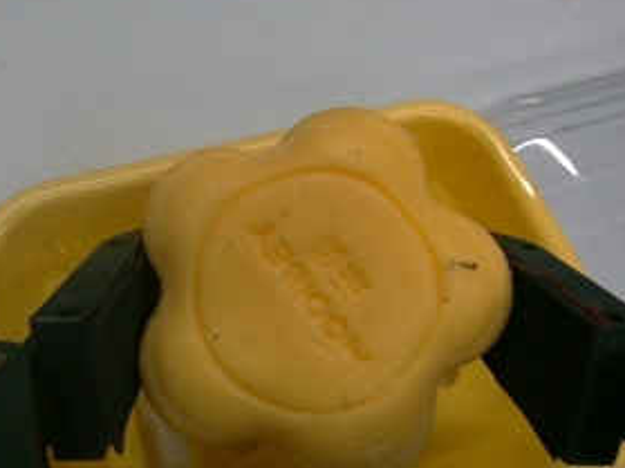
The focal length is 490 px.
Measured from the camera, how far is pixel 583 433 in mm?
76

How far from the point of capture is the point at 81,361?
6.4cm

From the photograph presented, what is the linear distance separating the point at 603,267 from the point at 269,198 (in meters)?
0.260

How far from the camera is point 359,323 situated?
72mm

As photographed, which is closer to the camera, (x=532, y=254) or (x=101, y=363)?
(x=101, y=363)

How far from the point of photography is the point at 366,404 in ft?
0.229

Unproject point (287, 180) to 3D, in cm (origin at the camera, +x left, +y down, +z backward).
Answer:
(0.4, -0.8, -7.6)

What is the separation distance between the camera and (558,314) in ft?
0.261

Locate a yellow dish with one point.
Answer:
(14,236)

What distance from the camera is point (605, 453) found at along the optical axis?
3.04 inches

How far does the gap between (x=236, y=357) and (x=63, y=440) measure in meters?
0.028

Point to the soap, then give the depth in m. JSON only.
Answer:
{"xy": [323, 321], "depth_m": 0.072}

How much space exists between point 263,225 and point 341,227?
1.2 cm

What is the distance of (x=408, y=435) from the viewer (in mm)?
72

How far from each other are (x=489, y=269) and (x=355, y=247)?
0.023 metres

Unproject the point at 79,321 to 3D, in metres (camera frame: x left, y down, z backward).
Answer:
(0.032, 0.012, -0.063)

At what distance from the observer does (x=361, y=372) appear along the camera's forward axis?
0.071m
